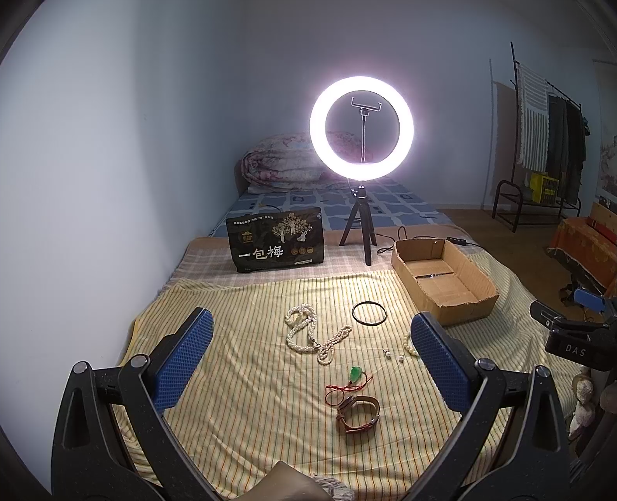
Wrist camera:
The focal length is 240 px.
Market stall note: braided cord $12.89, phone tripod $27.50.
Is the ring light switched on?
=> Yes, the ring light is glowing brightly.
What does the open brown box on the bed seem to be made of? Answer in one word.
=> Cardboard
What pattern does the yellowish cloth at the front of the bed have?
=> It has thin stripes running along it.
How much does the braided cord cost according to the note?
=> $12.89
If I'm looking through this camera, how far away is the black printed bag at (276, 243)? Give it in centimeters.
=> 59.1 centimetres
